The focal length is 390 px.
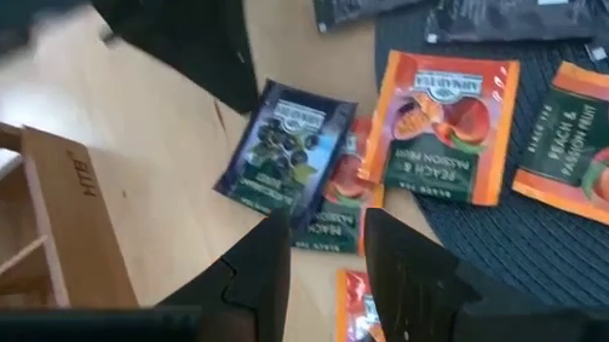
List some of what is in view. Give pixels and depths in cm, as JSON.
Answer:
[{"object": "blue sachet", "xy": [292, 152], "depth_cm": 22.2}]

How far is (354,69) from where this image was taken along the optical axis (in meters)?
0.233

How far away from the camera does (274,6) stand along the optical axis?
0.864 feet

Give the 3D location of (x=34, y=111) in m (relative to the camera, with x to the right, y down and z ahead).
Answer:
(-0.231, -0.051, 0.327)

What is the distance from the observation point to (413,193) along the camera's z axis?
0.664 ft

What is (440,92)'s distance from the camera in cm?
20.6

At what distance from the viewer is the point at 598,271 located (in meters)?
0.169

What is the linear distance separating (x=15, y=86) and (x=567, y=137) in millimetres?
421

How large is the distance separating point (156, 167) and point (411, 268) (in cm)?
22.7

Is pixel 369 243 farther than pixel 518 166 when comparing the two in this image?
No

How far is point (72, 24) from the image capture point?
33.6 cm

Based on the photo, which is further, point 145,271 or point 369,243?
point 145,271

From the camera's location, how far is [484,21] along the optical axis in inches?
8.13

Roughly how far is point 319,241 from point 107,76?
22.0 cm

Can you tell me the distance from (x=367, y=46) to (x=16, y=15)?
0.567 feet

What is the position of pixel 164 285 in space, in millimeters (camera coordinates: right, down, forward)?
(-88, 71, 243)

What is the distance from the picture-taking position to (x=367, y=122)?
21.9 cm

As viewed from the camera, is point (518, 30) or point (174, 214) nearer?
point (518, 30)
